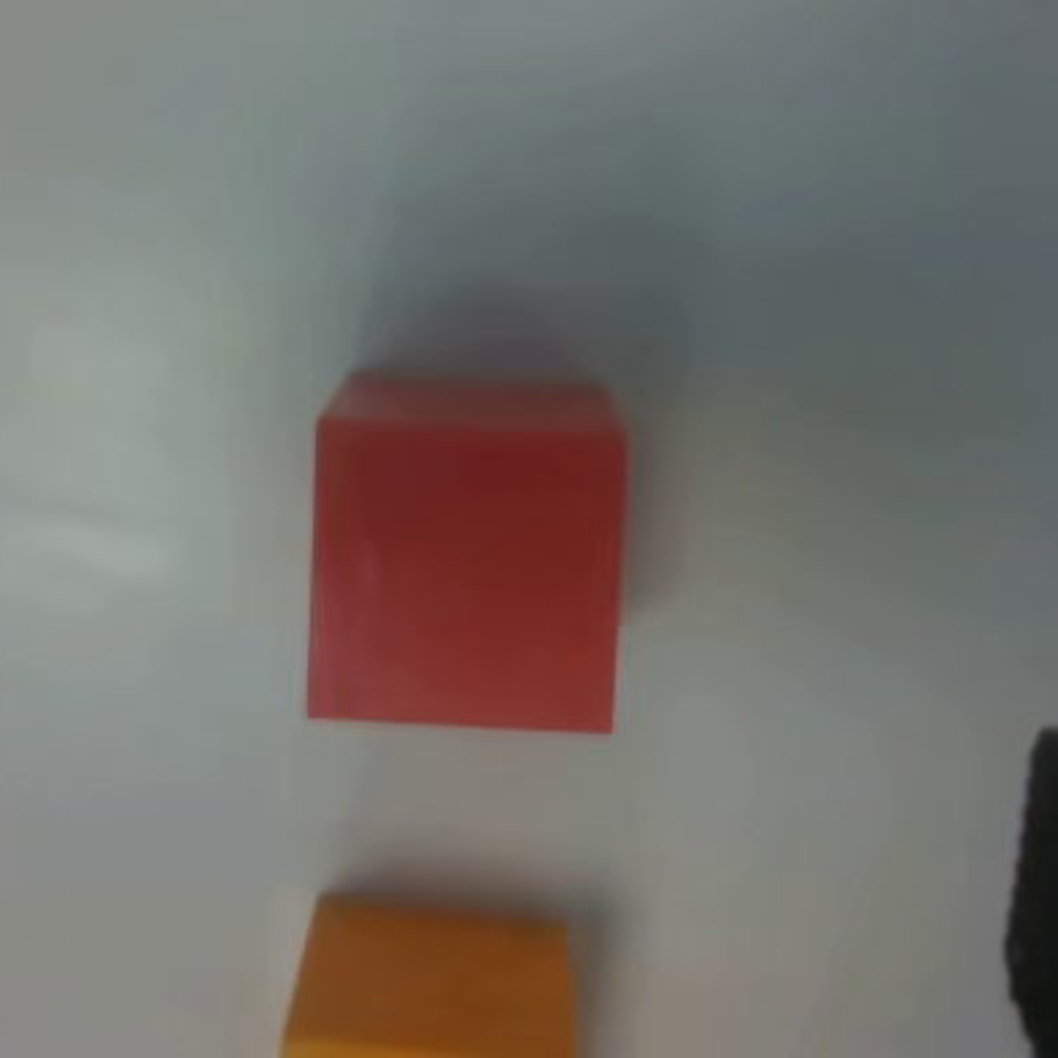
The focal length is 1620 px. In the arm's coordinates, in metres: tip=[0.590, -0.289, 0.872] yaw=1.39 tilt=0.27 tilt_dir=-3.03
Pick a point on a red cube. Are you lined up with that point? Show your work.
Red cube: pixel (468, 497)
Going straight down, the gripper lands at: (478, 572)
Gap right in the image ≈ -0.001 m
Gap up in the image ≈ 0.010 m
Image right, in the arm's axes = (cos(yaw), sin(yaw)) = (cos(1.39), sin(1.39)) = (0.180, 0.984)
Image up, in the arm's axes = (-sin(yaw), cos(yaw)) = (-0.984, 0.180)
Move = gap right · image right + gap up · image up = -0.001 · (0.180, 0.984) + 0.010 · (-0.984, 0.180) = (-0.010, 0.001) m
New position = tip + move = (0.590, -0.289) + (-0.010, 0.001) = (0.580, -0.288) m
Length of the move = √((-0.010)² + 0.001²) = 0.010 m
Lined up (within 0.02 m)? 0.010 < 0.02, so yes
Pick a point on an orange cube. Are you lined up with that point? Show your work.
Orange cube: pixel (398, 983)
Going straight down, the gripper lands at: (478, 572)
Gap right in the image ≈ -0.013 m
Gap up in the image ≈ -0.064 m
Image right, in the arm's axes = (cos(yaw), sin(yaw)) = (cos(1.39), sin(1.39)) = (0.180, 0.984)
Image up, in the arm's axes = (-sin(yaw), cos(yaw)) = (-0.984, 0.180)
Move = gap right · image right + gap up · image up = -0.013 · (0.180, 0.984) + (-0.064) · (-0.984, 0.180) = (0.061, -0.024) m
New position = tip + move = (0.590, -0.289) + (0.061, -0.024) = (0.651, -0.313) m
Length of the move = √(0.061² + (-0.024)²) = 0.066 m
Lined up (within 0.02 m)? 0.066 ≥ 0.02, so no
